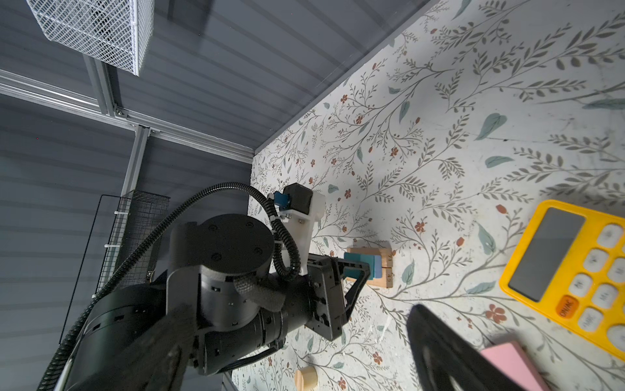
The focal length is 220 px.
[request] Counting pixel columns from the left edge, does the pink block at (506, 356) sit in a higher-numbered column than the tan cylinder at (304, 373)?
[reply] Yes.
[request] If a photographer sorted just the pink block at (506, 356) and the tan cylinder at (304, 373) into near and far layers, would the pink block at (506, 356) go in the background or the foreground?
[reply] The foreground.
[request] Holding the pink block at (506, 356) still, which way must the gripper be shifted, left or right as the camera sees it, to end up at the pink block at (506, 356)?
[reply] Right.
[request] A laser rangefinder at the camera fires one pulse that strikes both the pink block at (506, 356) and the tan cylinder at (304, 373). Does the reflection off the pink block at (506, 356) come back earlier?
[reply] Yes.
